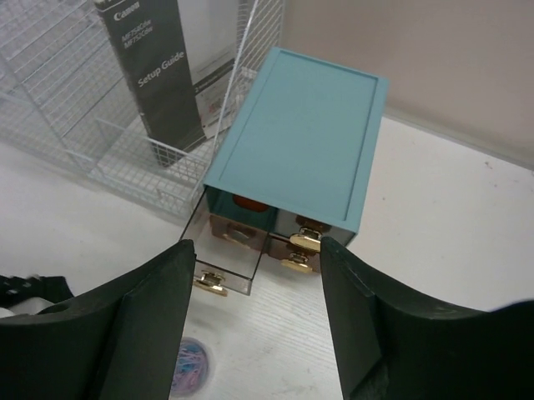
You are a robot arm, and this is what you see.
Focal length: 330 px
Q: 10 cm forward along the gripper axis — would that still leave it short of the Canon setup guide?
A: Yep
Q: By how much, and which way, is the teal drawer box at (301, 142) off to the side of the gripper? Tell me briefly.
A: About 4.3 cm right, I think.
Q: quick check: the Canon setup guide left or right of the tool tip
Tell me briefly.
A: Left, as far as I can tell.
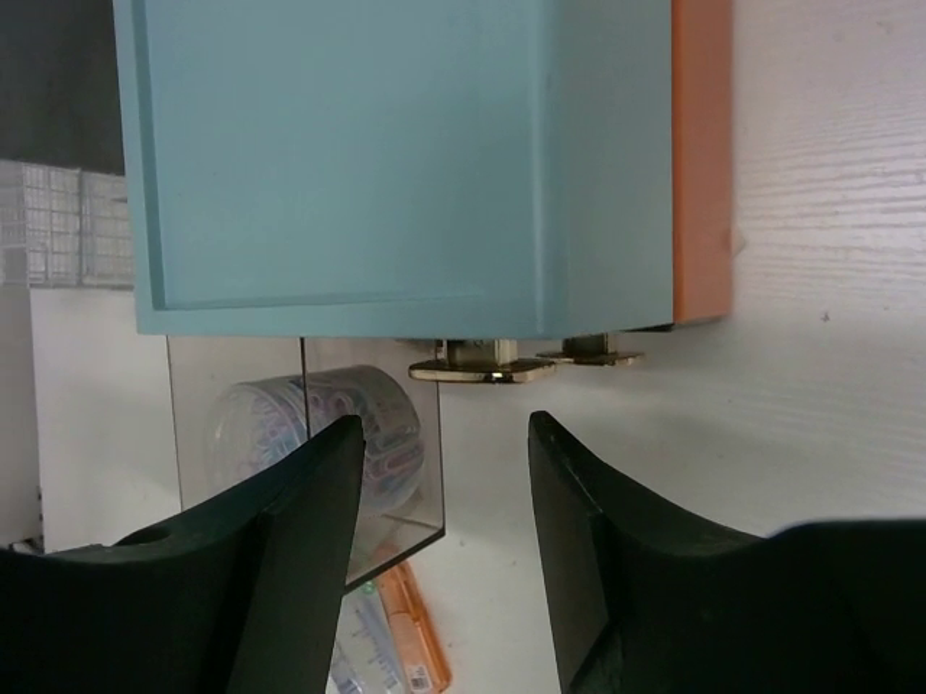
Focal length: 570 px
Q: By how much, and which way, is the gold knob at (478, 370) off to the side of the gripper? Tell me briefly.
A: About 0.8 cm right, I think.
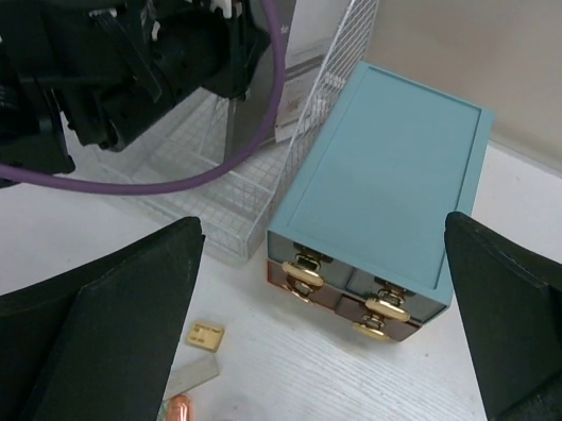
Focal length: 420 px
Q: By how much, and which way, is the teal drawer box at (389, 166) off to the side of the gripper? Tell me briefly.
A: About 5.5 cm right, I think.
